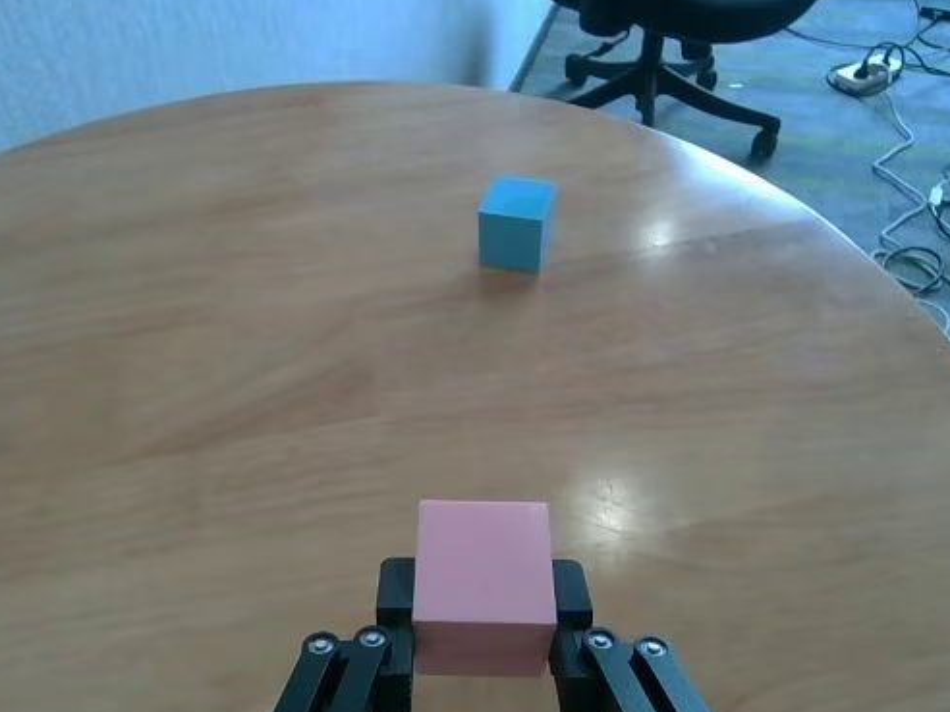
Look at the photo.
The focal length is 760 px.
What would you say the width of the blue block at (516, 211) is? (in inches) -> 1.3 in
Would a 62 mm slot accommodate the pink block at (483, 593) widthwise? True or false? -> true
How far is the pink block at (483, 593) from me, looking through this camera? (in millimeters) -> Looks like 157 mm.
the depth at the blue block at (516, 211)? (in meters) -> Roughly 0.340 m from the viewpoint.
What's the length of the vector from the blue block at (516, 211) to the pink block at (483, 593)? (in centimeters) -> It's about 22.3 cm.
